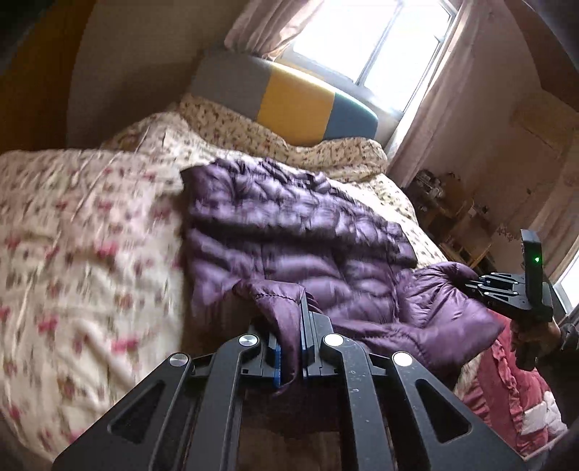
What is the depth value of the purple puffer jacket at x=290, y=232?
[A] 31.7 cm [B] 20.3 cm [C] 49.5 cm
A
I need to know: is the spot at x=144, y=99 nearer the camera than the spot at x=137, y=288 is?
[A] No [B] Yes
A
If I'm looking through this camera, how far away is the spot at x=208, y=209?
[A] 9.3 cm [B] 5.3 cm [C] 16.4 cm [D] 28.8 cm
D
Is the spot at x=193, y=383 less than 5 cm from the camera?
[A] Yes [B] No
B
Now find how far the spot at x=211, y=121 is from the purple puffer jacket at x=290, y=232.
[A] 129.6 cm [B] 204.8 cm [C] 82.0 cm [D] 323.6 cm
C
